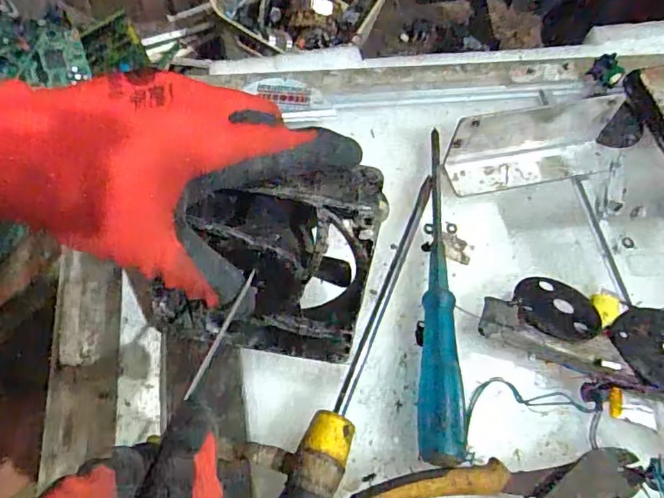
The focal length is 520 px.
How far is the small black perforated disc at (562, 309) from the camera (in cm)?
34.6
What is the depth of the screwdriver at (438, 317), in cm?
35.5
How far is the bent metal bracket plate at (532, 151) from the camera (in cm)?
40.0
